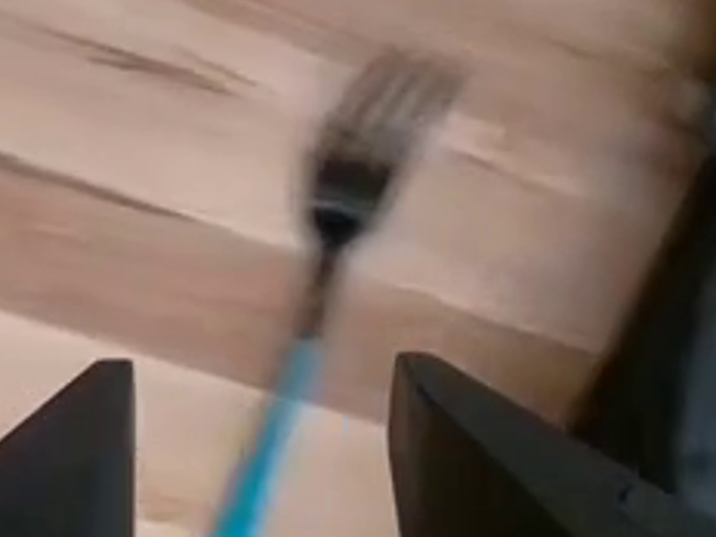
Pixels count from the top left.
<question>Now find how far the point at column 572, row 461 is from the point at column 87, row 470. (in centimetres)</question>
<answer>3.7 cm.</answer>
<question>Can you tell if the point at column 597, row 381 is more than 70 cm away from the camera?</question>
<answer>Nope.</answer>
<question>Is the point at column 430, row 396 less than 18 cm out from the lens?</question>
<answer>Yep.</answer>
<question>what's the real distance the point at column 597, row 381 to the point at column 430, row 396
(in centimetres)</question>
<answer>25.5 cm.</answer>
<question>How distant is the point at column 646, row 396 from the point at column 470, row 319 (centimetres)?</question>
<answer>5.5 cm.</answer>
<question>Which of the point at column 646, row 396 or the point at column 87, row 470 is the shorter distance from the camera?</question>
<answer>The point at column 87, row 470.</answer>
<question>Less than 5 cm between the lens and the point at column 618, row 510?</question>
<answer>Nope.</answer>
